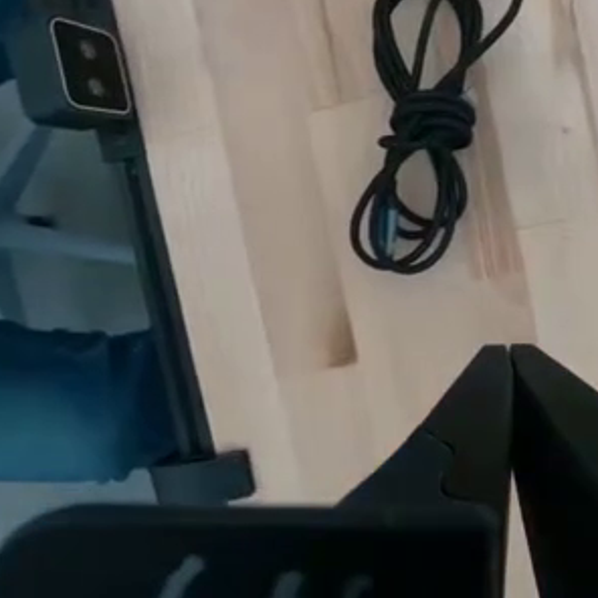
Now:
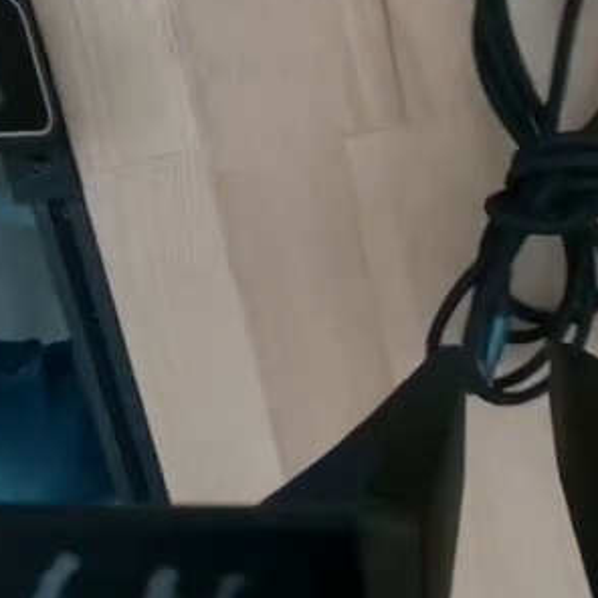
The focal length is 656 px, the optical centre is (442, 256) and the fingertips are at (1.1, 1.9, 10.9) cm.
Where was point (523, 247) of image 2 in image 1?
[403, 164]
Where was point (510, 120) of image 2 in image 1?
[391, 87]
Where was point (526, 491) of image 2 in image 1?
[426, 356]
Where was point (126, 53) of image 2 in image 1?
[174, 64]
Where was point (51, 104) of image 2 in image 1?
[129, 95]
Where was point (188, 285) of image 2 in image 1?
[209, 215]
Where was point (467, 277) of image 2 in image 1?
[370, 188]
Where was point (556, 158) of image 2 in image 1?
[416, 104]
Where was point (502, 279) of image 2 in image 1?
[389, 183]
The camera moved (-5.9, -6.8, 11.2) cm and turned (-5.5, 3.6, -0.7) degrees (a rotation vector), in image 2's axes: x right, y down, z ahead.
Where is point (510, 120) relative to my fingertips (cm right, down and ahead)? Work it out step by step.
Same point in image 1: (391, 87)
Lens distortion: small
With the camera's turn undone = (391, 87) rotated by (5.5, -3.6, 0.7) degrees = (350, 16)
Shift in x = 350 - 510 = -160 px
Pixels from centre = 350 - 442 = -92 px
Depth = (focal length * move right - pixels from centre * move ahead) / shift = (656 * (-5.9) - (-92) * 11.2) / (-160) = (-3870.4 - (-1030.4)) / (-160) = -2840 / (-160) = 17.8 cm
Right of the camera = (x - centre x) * depth / focal length = (510 - 442) * 17.8 / 656 = 1.8 cm
Down from the camera = (y - centre y) * depth / focal length = (120 - 256) * 17.8 / 656 = -3.7 cm
From the fingertips = (right, down, depth) - fingertips = (1.8, -3.7, 17.8) - (1.1, 1.9, 10.9) = (0.7, -5.6, 6.9) cm
Is that point where the fingertips would close? no
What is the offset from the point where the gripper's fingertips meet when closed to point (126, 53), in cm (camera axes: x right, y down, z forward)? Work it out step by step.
Same point in image 1: (174, 64)
Lens distortion: small
With the camera's turn undone = (174, 64) rotated by (5.5, -3.6, 0.7) degrees = (117, -17)
Shift in y = -17 - 53 = -70 px
Pixels from centre = -17 - 256 = -273 px
Depth = (focal length * move down - pixels from centre * move ahead) / shift = (656 * (-6.8) - (-273) * 11.2) / (-70) = (-4460.8 - (-3057.6)) / (-70) = -1403.2 / (-70) = 20.0 cm
Right of the camera = (x - centre x) * depth / focal length = (126 - 442) * 20.0 / 656 = -9.6 cm
Down from the camera = (y - centre y) * depth / focal length = (53 - 256) * 20.0 / 656 = -6.2 cm
From the fingertips = (right, down, depth) - fingertips = (-9.6, -6.2, 20.0) - (1.1, 1.9, 10.9) = (-10.7, -8.1, 9.1) cm
Is that point where the fingertips would close? no
